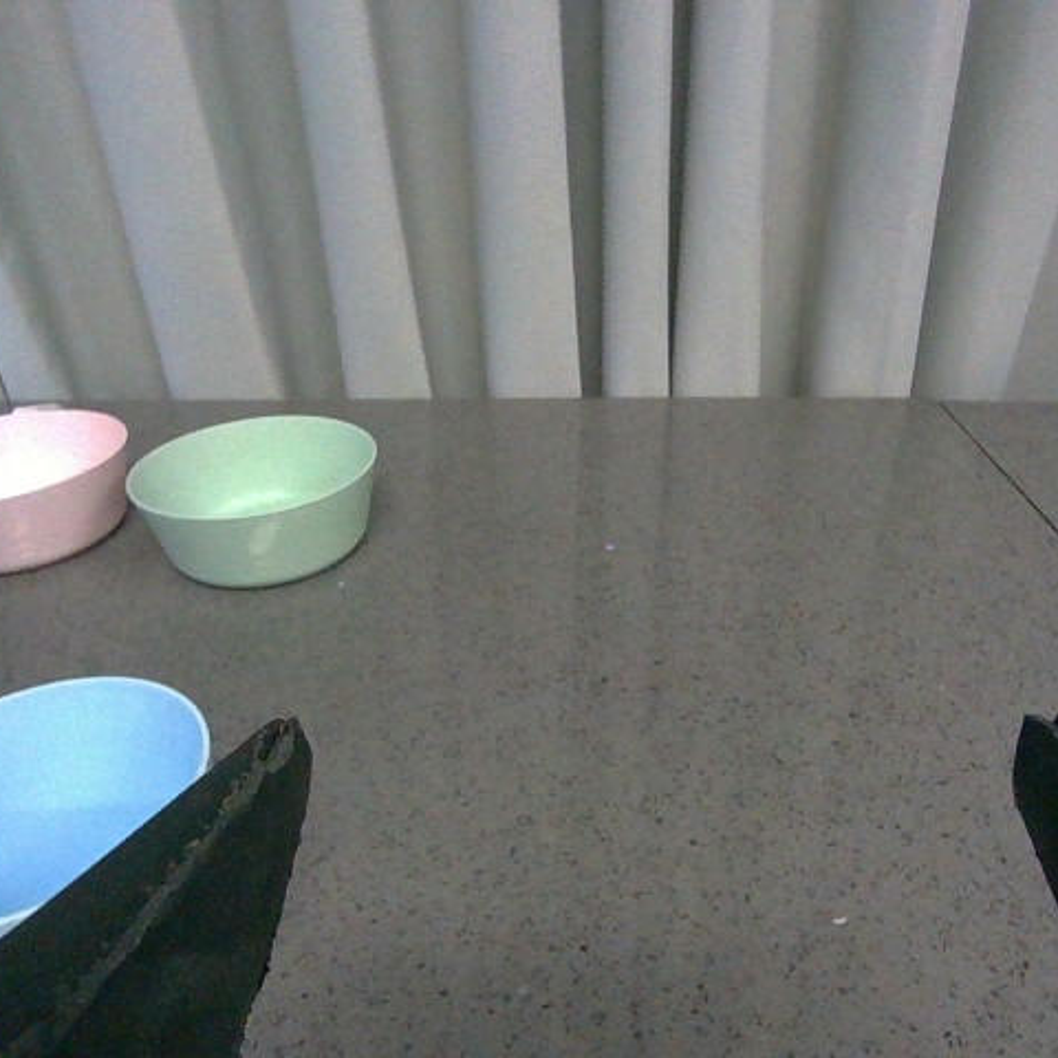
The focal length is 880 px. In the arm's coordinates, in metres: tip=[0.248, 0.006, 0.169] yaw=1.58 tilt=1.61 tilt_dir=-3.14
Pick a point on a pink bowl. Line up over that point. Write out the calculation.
Pink bowl: pixel (9, 508)
Going straight down, the gripper lands: below the picture
Gap right in the picture ~ -0.271 m
Gap up in the picture ~ 0.288 m
Picture right, in the arm's axes = (cos(yaw), sin(yaw)) = (cos(1.58), sin(1.58)) = (-0.009, 1.000)
Picture up, in the arm's axes = (-sin(yaw), cos(yaw)) = (-1.000, -0.009)
Move = gap right * picture right + gap up * picture up = -0.271 * (-0.009, 1.000) + 0.288 * (-1.000, -0.009) = (-0.286, -0.274) m
Target = tip + move = (0.248, 0.006) + (-0.286, -0.274) = (-0.038, -0.268) m
Length of the move = sqrt((-0.286)**2 + (-0.274)**2) = 0.396 m
Lined up to begin with (within 0.02 m)? 0.396 >= 0.02, so no
